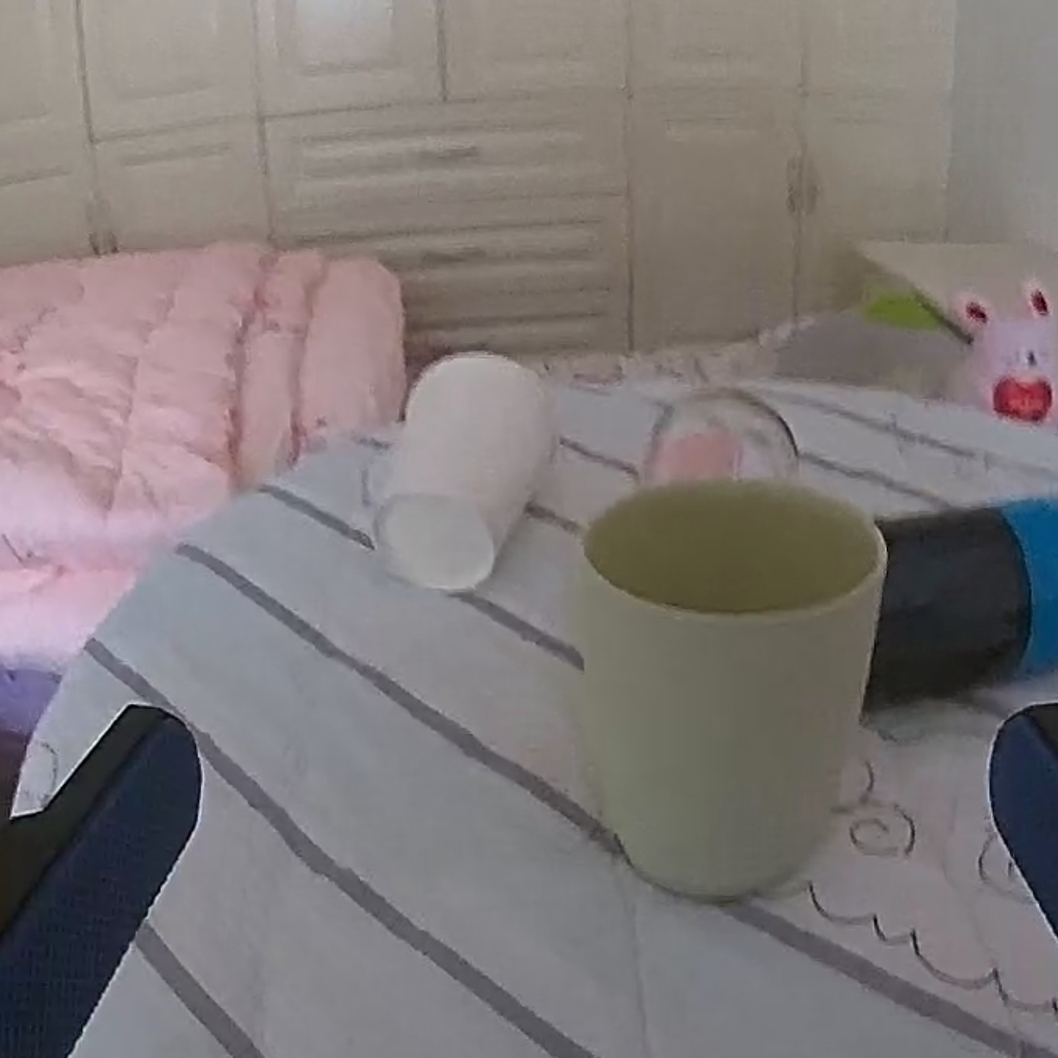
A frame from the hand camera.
Along the camera's depth axis, the white cup seen at (x=463, y=472) relative to the pale green cup seen at (x=723, y=686) is farther.
Compared with the white cup seen at (x=463, y=472), the pale green cup seen at (x=723, y=686) sits to the right in the photo.
Considering only the image's vertical axis, the way the white cup seen at (x=463, y=472) lies from the pale green cup seen at (x=723, y=686) is up.
